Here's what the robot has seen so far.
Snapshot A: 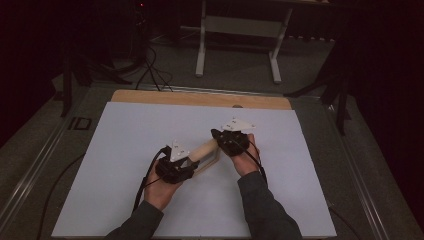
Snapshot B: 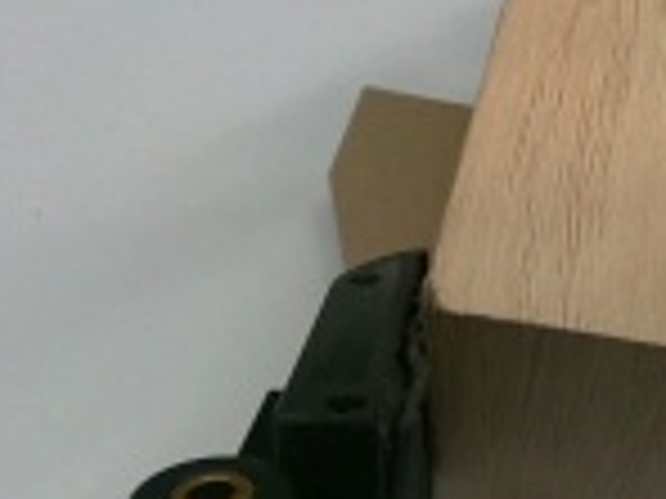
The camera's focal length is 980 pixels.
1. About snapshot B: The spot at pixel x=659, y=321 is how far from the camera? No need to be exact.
7 cm
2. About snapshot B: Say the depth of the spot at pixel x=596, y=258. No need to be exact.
7 cm
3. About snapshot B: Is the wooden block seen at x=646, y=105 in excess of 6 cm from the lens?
yes
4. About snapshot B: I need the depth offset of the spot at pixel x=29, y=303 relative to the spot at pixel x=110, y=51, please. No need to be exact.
-5 cm
